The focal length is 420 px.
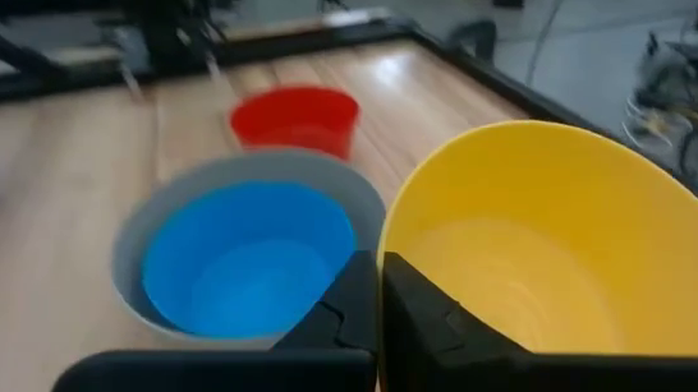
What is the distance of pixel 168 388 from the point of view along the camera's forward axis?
34mm

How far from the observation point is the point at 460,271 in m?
0.14

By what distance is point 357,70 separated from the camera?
1.834 feet

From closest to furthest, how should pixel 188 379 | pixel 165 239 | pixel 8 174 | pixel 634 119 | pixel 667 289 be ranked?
pixel 188 379 → pixel 667 289 → pixel 165 239 → pixel 8 174 → pixel 634 119

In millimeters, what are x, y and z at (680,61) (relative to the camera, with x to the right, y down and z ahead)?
(1977, -800, 2487)

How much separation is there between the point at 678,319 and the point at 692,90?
2.88m

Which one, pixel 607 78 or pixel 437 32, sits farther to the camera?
pixel 607 78

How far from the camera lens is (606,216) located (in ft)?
0.46

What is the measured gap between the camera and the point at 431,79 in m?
0.53

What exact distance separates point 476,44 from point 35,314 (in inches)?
22.97

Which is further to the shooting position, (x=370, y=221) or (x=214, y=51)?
(x=214, y=51)

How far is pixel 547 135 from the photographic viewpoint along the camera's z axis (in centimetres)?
13.4

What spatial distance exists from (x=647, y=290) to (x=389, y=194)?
228 millimetres

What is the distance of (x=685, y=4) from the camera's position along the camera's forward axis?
3.60m

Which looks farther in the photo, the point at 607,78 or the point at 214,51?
the point at 607,78

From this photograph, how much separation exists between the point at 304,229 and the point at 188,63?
0.37 metres

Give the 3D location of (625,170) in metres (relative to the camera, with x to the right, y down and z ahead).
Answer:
(0.089, -0.008, 0.134)

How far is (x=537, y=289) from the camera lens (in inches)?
5.69

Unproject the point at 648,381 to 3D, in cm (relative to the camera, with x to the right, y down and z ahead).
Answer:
(2.5, 1.6, 3.5)

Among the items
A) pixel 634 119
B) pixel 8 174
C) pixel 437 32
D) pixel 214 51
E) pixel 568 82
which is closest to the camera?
pixel 8 174

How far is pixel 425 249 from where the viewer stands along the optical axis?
13.7 cm

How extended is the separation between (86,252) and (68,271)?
1.9cm

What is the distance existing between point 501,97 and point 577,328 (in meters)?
0.40
